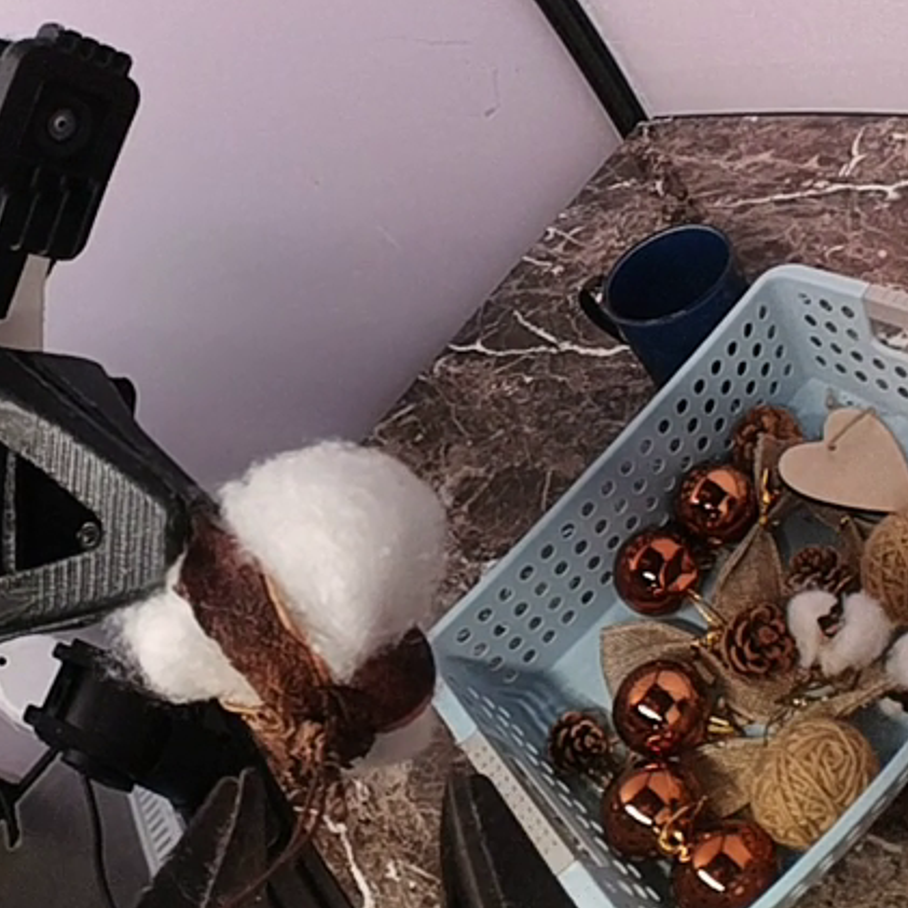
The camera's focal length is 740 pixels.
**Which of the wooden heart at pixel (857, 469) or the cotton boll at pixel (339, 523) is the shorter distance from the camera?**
cotton boll

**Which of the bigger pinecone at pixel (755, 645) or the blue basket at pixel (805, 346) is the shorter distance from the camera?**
bigger pinecone

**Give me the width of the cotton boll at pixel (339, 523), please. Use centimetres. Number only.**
2.5

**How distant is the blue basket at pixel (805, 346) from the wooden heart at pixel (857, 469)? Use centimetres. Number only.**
8.7

